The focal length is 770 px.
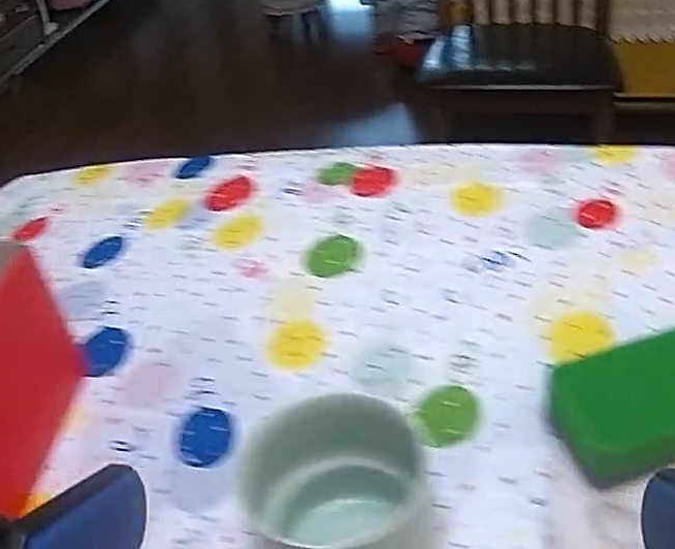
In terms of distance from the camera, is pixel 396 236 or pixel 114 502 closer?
pixel 114 502

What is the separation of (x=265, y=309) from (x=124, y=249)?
16.6 cm

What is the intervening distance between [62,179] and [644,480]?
629 mm

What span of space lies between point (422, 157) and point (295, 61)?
2374 mm

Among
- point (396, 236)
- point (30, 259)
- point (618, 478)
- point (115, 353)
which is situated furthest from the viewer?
point (396, 236)

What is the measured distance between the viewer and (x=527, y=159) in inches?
25.19

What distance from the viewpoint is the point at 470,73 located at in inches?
61.36

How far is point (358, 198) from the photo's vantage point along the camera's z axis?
24.81 inches

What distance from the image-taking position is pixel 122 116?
2.76 metres

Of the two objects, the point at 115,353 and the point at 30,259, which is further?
the point at 115,353

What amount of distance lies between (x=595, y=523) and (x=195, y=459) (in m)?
0.23

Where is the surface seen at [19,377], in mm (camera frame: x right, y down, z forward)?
(-192, 60, 432)

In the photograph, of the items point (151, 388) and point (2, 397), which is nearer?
point (2, 397)

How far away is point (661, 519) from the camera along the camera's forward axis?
0.12 m

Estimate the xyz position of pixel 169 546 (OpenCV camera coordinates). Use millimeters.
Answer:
(-91, 144, 388)

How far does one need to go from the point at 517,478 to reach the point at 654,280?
190mm

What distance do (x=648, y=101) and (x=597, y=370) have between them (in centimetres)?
171.2

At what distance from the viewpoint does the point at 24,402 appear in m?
0.43

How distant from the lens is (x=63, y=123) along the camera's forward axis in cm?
282.2

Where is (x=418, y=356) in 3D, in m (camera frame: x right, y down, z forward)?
(0.050, 0.051, 0.474)

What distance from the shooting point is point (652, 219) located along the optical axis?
0.55m

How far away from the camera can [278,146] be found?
234.3 cm

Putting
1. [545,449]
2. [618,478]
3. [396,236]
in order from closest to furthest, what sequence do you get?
[618,478]
[545,449]
[396,236]
